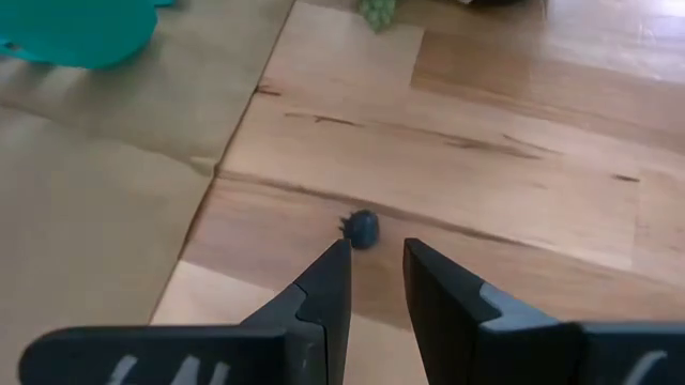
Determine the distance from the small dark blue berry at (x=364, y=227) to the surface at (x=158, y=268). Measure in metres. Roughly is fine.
0.08
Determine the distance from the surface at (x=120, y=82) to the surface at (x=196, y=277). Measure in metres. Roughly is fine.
0.10
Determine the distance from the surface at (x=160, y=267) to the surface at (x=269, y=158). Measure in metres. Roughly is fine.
0.06
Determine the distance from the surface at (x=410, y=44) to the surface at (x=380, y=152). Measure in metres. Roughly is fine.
0.06
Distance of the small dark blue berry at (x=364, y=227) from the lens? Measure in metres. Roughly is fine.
0.13
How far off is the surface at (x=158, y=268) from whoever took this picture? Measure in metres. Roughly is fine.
0.14
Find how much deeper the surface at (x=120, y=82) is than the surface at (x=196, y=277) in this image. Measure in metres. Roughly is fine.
0.02
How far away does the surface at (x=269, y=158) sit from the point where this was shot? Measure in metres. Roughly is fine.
0.15
